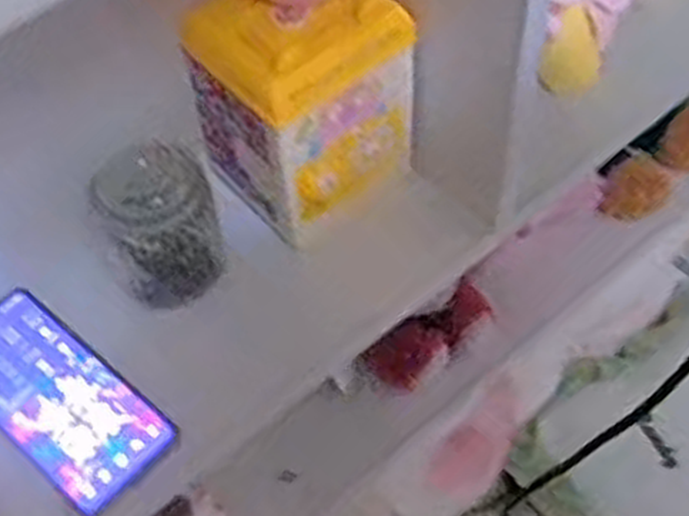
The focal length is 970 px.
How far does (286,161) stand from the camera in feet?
2.06

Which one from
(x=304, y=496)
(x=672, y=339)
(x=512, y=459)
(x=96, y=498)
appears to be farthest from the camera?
(x=672, y=339)

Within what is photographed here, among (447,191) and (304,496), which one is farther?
(304,496)

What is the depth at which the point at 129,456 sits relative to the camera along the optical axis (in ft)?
1.98

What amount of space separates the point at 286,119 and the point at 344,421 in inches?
26.72

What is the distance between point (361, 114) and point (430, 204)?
4.99 inches

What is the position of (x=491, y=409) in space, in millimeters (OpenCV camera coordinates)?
(197, 205, 1337)

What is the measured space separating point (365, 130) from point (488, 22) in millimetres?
106

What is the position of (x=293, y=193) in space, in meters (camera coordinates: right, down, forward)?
(-0.035, -0.044, 0.650)

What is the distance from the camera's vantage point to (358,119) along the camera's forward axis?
0.65 metres

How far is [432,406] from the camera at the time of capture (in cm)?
130.0

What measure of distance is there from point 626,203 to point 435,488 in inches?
18.11

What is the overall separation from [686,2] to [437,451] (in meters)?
0.65

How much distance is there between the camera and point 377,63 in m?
0.63

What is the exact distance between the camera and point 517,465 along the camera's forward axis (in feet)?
4.40

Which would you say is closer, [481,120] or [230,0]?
[230,0]

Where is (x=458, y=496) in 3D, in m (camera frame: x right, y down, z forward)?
(0.150, 0.317, 1.312)

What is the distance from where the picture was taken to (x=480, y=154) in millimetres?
711

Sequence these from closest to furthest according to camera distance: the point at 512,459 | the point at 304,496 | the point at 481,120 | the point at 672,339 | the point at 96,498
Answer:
the point at 96,498
the point at 481,120
the point at 304,496
the point at 512,459
the point at 672,339

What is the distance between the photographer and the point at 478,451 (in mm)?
1328

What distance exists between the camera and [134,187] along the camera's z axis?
0.60m

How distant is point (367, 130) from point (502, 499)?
810 mm

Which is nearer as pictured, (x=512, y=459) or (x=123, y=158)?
(x=123, y=158)
